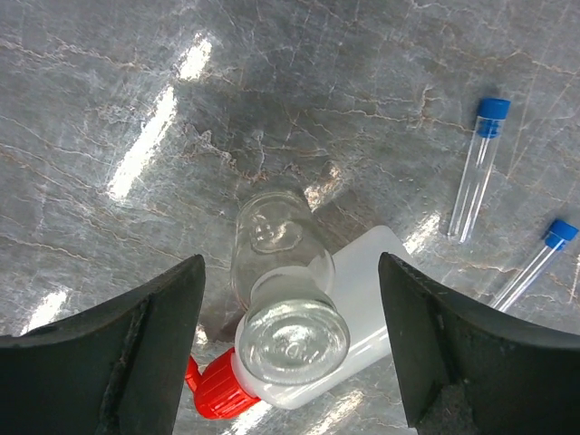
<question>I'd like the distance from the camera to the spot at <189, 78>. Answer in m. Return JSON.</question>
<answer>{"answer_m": 0.161}</answer>
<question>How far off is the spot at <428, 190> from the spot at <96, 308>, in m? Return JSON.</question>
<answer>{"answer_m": 0.174}</answer>
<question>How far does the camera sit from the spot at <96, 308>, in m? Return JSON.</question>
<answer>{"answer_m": 0.091}</answer>
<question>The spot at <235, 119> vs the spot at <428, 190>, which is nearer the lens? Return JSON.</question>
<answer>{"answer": "spot at <235, 119>"}</answer>
